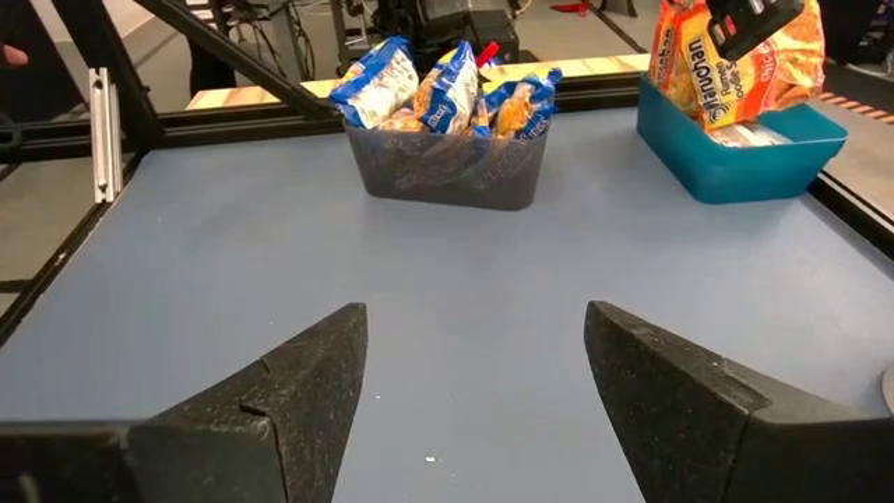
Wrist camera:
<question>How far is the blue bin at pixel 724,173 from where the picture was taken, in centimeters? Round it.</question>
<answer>41 cm, roughly.</answer>
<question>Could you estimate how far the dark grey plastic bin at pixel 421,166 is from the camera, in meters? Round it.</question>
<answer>About 0.44 m from the camera.</answer>
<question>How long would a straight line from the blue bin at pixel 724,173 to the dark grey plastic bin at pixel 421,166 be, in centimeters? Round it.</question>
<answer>Around 28 cm.</answer>
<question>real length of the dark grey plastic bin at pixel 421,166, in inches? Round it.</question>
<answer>It measures roughly 7 in.</answer>
